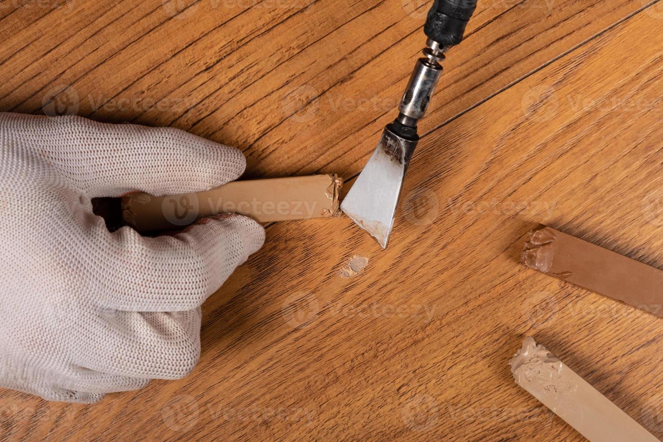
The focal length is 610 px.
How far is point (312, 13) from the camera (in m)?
0.25
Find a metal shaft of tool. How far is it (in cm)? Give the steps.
Position in the image: (422, 85)
Opposite edges: (405, 125), (437, 43)
Apparent size = √((437 − 405)² + (125 − 43)²) = 88 px
True size ≈ 3.1 cm
Distance = focal length × true size ÷ apparent size = 610 × 3.1 ÷ 88 = 21.5 cm
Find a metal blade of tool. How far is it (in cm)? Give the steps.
Position in the image: (380, 186)
Opposite edges: (367, 231), (395, 134)
Apparent size = √((395 − 367)² + (231 − 134)²) = 101 px
True size ≈ 3.9 cm
Distance = focal length × true size ÷ apparent size = 610 × 3.9 ÷ 101 = 23.6 cm
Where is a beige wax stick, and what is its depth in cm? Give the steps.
Position in the image: (236, 200)
Opposite edges: (123, 214), (338, 192)
Apparent size = √((338 − 123)² + (214 − 192)²) = 216 px
True size ≈ 9.1 cm
Distance = focal length × true size ÷ apparent size = 610 × 9.1 ÷ 216 = 25.7 cm
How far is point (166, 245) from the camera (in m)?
0.23
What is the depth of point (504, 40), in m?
0.26
